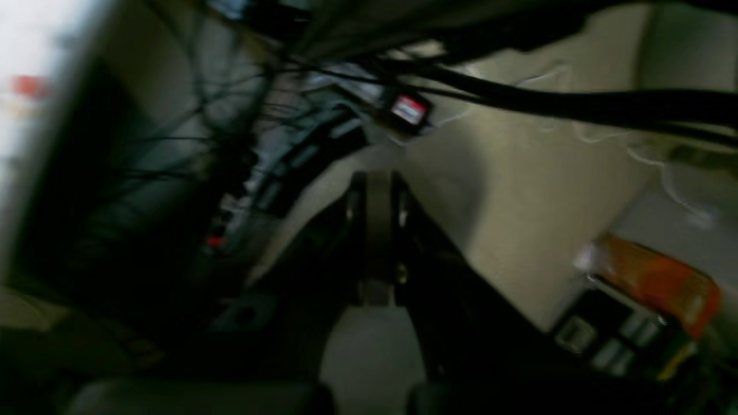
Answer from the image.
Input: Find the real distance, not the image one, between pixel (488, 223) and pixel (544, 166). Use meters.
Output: 0.053 m
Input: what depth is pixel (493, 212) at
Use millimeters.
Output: 215 mm
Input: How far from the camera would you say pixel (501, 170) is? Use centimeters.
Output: 20.3 cm
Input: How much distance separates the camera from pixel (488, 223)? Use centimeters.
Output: 21.7 cm
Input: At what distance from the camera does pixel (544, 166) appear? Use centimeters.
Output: 21.1 cm
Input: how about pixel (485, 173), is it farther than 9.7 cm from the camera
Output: yep
